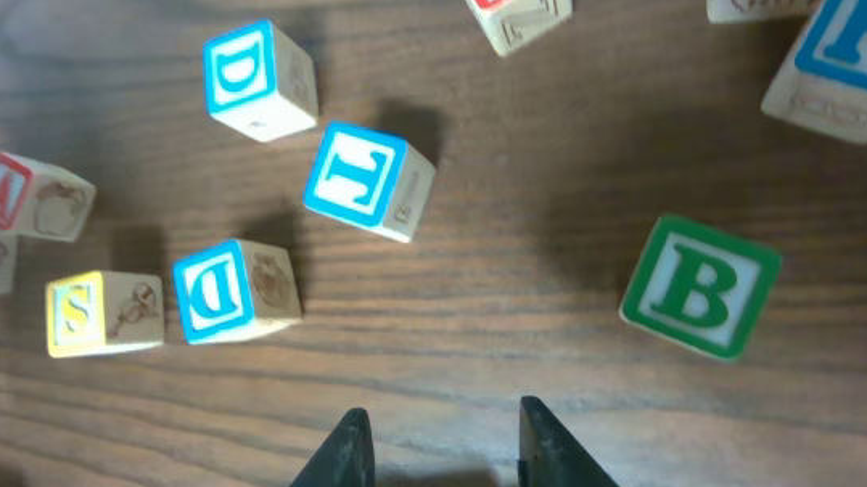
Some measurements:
If the robot was trying to centre the yellow block @ (x=74, y=294), did its aim overshoot to the left? no
Quick one: tapping the yellow block @ (x=74, y=294) to move it nearer the blue-lettered cube @ (x=261, y=74). left or right side, as seen in the image? left
